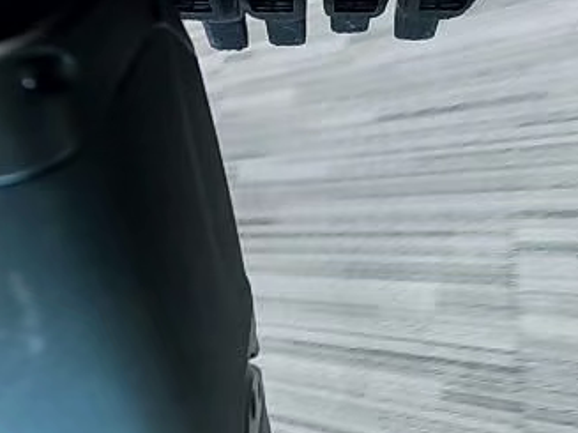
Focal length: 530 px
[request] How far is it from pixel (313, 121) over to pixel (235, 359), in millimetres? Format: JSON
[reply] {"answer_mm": 726}
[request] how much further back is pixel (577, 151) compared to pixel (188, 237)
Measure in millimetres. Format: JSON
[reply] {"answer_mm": 475}
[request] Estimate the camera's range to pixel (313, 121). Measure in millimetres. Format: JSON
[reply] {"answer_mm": 784}
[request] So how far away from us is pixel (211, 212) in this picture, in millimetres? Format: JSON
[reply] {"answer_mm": 69}
